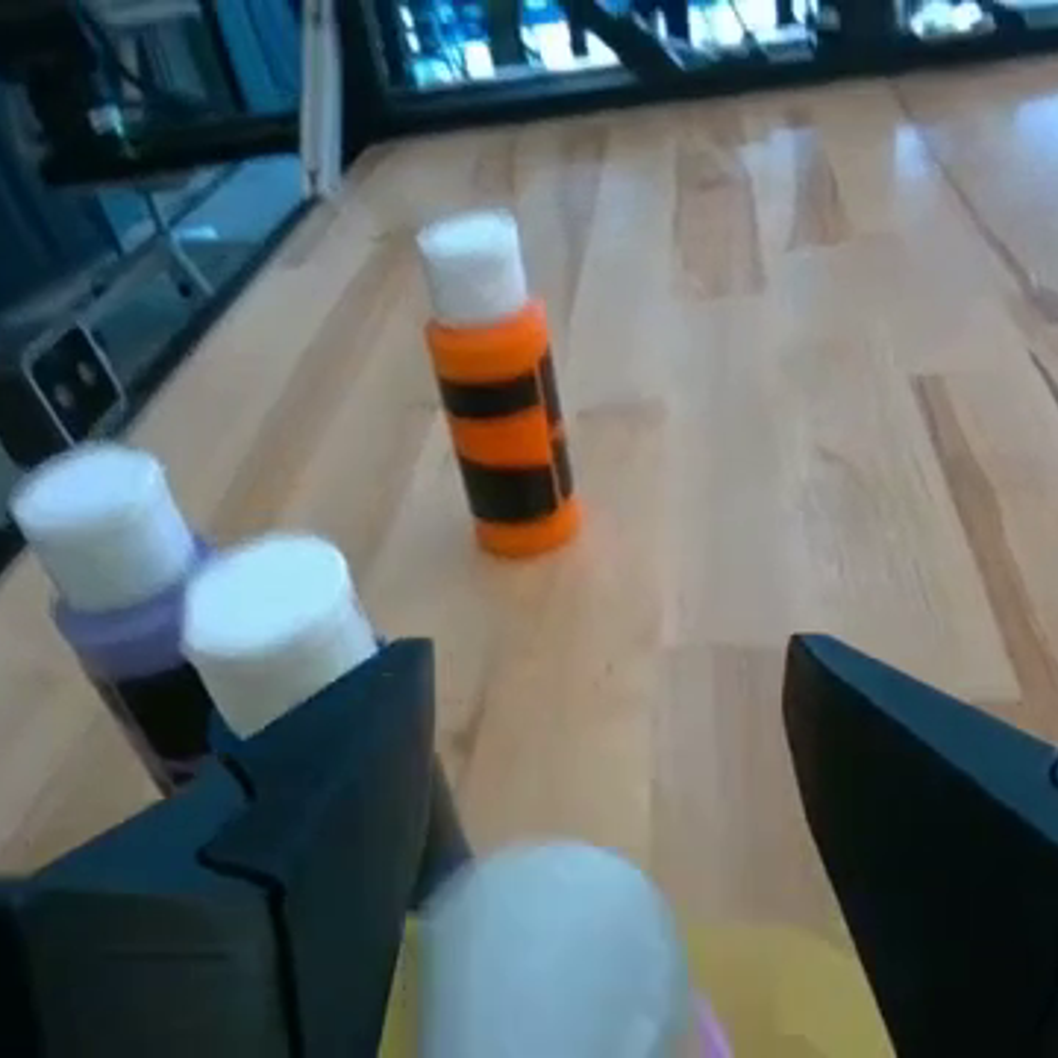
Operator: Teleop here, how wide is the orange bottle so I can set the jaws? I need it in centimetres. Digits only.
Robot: 3.2
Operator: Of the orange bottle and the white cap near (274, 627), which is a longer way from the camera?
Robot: orange bottle
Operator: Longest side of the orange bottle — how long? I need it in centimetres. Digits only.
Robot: 10.0
